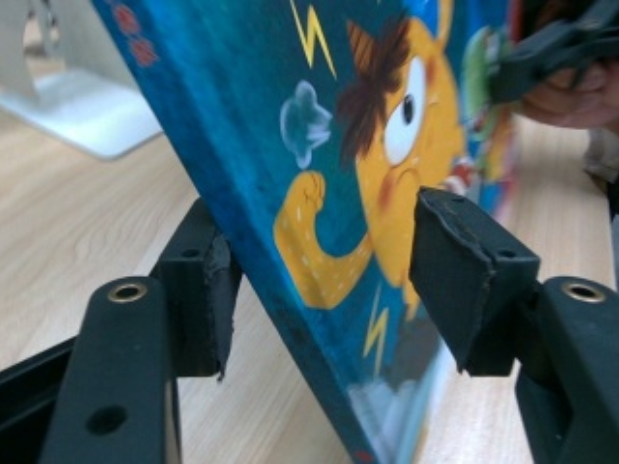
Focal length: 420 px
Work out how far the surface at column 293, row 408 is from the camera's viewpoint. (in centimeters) 18.0 cm
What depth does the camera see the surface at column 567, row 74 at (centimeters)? 22.3 cm
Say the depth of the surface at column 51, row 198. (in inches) 10.0 in
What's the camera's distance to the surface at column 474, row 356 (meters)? 0.082 m
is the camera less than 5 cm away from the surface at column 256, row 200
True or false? false
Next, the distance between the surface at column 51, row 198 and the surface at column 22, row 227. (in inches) 1.1 in
